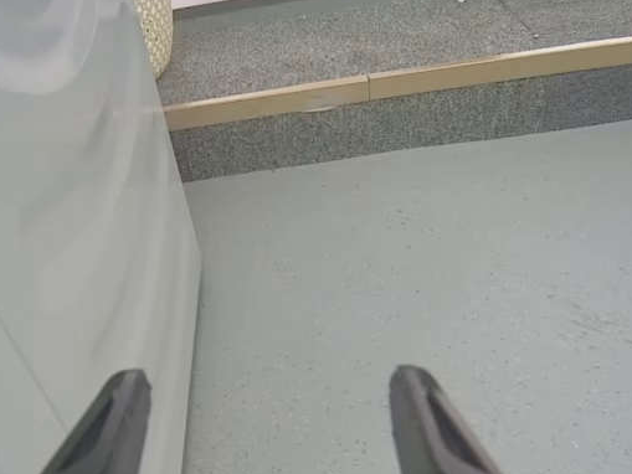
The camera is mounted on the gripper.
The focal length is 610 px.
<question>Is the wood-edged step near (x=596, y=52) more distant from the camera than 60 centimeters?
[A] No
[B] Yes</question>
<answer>[B]</answer>
